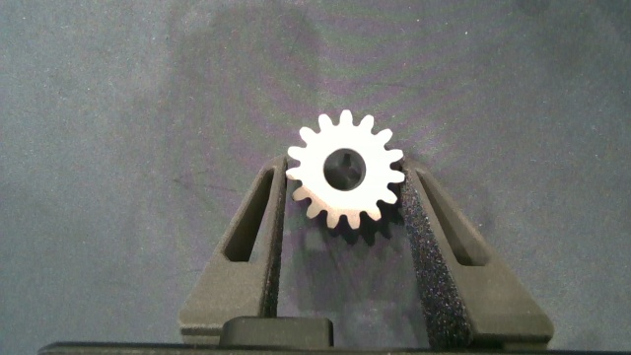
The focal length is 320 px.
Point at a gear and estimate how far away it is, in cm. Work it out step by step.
Pixel: (347, 142)
Endpoints: (343, 214), (347, 109)
Size in pixels = sqrt((347 - 343)^2 + (214 - 109)^2) = 105 px
Real size: about 3.7 cm
Depth = focal length * real size / size in pixels = 320 * 3.7 / 105 = 11.3 cm
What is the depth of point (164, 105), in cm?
14.1
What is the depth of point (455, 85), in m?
0.136
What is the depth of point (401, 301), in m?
0.138
